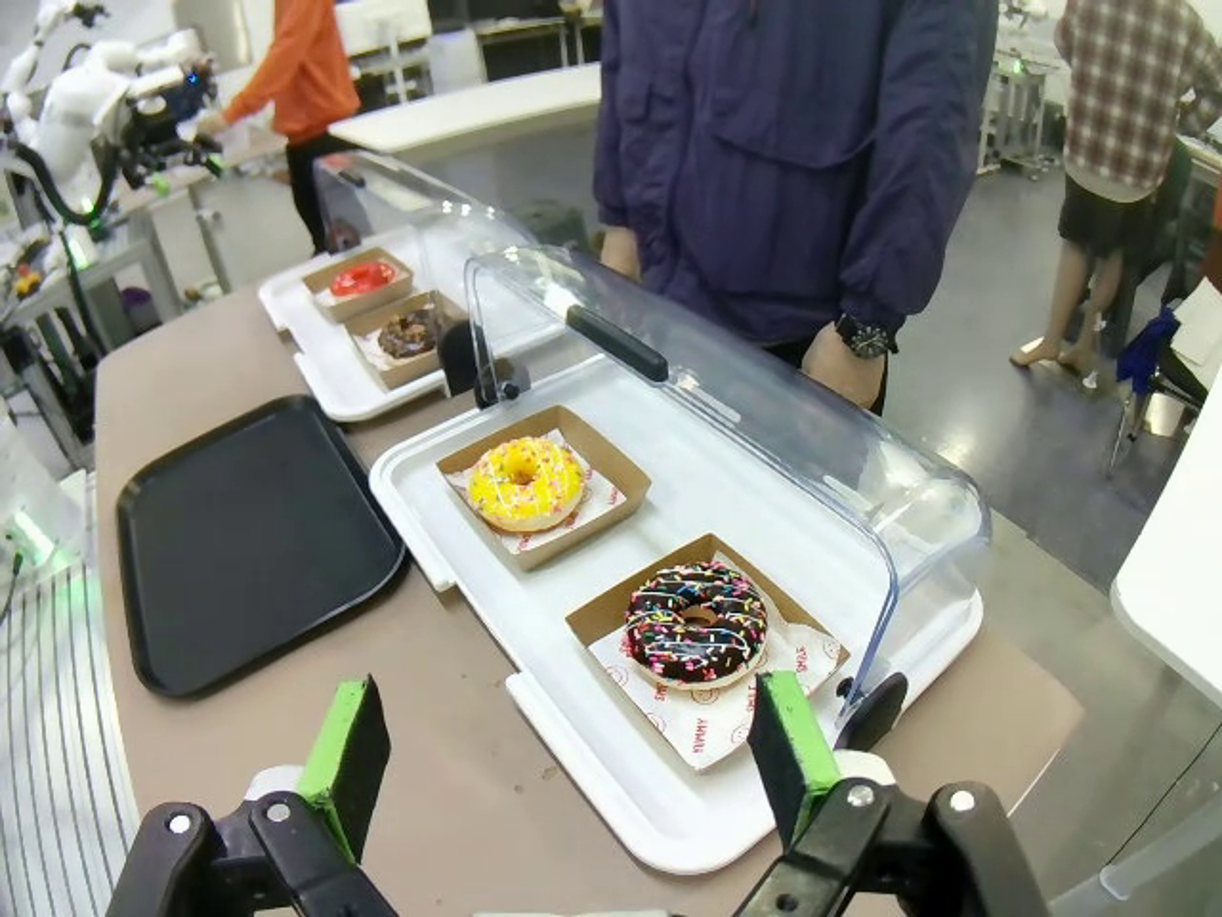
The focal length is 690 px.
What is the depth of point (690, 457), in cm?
61.1
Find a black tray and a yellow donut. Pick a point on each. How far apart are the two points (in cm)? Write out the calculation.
Black tray: pixel (256, 535), depth ≈ 57.7 cm
Yellow donut: pixel (527, 482), depth ≈ 56.0 cm
Gap in the image plane ≈ 26.3 cm
Depth gap = 57.7 − 56.0 = 1.7 cm
Straight-line distance = √(gap in the image plane² + depth gap²) = √(26.3² + 1.7²) = 26.4 cm
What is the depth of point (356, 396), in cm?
71.8
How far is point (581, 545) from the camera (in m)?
0.539
